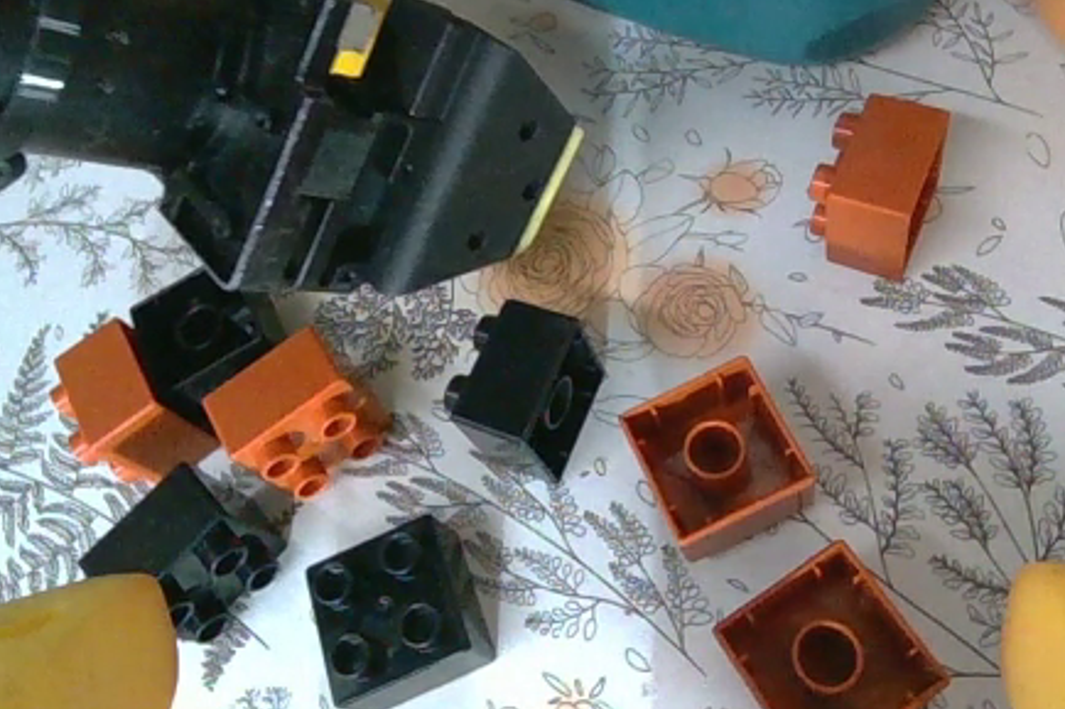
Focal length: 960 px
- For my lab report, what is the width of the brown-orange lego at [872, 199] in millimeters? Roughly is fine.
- 24 mm
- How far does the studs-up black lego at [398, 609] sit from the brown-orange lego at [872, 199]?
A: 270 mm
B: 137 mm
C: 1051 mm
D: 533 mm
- B: 137 mm
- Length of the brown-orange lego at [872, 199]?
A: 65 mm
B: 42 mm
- B: 42 mm
